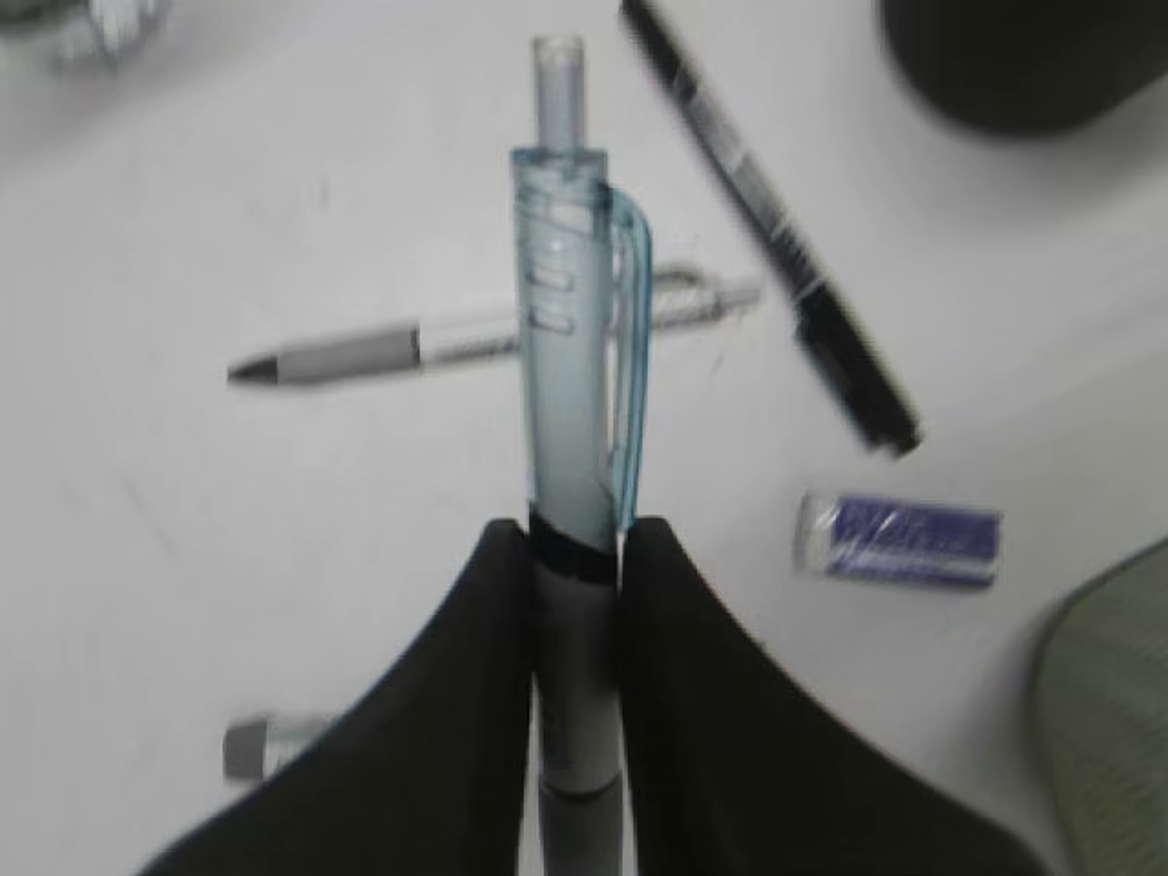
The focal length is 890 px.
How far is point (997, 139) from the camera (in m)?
0.23
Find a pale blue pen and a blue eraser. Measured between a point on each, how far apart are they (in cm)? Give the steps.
Pale blue pen: pixel (586, 420), depth ≈ 10.6 cm
Blue eraser: pixel (853, 537), depth ≈ 23.2 cm
Offset across the image ≈ 7.6 cm
Depth offset = 23.2 - 10.6 = 12.6 cm
Straight-line distance = √(offset across the image² + depth offset²) = √(7.6² + 12.6²) = 14.7 cm
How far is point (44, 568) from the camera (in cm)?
25.7
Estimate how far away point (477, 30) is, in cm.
24.1
